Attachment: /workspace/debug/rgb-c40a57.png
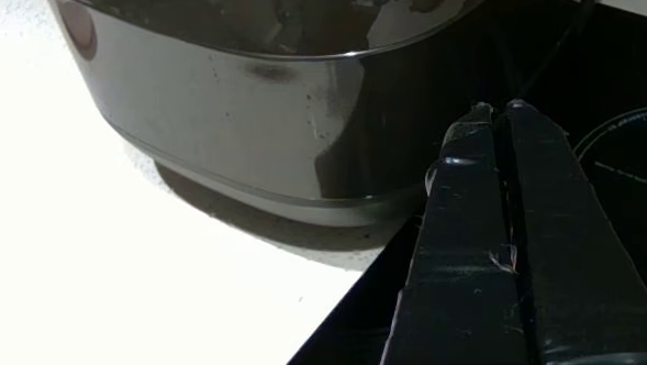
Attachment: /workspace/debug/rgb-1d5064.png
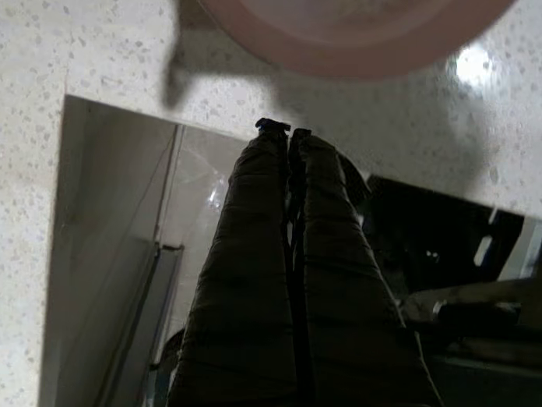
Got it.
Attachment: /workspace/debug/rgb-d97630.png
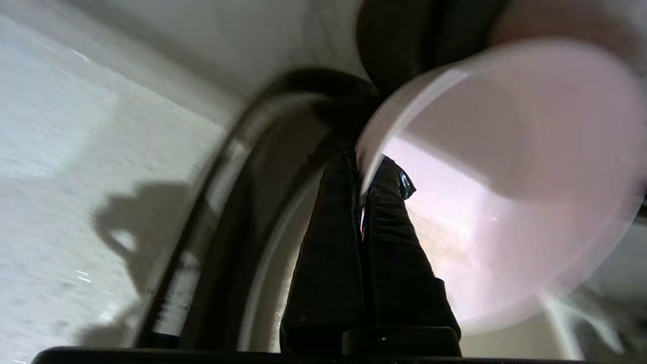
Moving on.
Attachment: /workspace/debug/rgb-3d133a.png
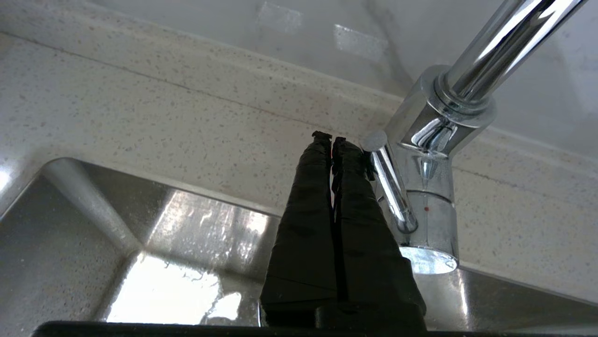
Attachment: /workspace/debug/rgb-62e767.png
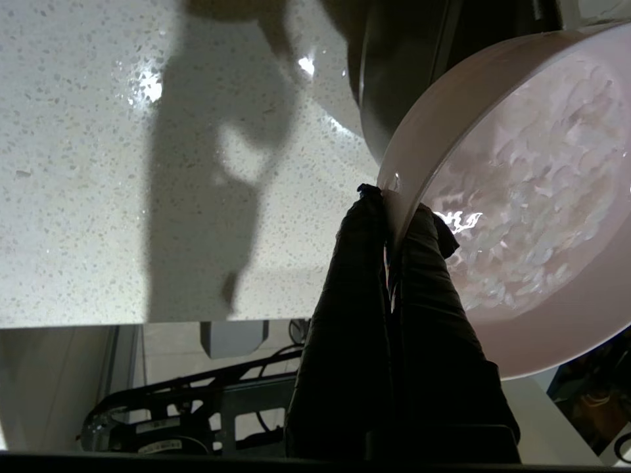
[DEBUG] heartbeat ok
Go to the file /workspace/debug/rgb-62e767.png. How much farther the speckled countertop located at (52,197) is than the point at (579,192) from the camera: 15.9 centimeters.
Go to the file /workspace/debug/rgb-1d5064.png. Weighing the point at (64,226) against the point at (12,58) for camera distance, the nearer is the point at (12,58).
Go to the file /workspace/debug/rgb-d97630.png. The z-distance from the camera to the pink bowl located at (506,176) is 16.1 centimeters.
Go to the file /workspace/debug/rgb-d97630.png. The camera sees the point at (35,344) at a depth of 17.5 centimeters.
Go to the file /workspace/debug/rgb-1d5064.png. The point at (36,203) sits 26.1 centimeters from the camera.
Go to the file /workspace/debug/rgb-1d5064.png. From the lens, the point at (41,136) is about 24.1 centimeters away.
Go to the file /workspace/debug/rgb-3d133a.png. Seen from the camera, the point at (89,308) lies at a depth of 34.7 centimeters.
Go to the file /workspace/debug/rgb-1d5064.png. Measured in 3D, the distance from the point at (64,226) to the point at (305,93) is 15.3 centimeters.
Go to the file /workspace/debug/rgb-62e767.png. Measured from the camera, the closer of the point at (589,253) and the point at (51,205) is the point at (589,253).
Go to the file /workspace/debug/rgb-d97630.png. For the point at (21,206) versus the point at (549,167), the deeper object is the point at (21,206).
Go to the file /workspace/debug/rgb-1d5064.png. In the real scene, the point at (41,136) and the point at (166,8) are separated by 8.9 centimeters, point to point.
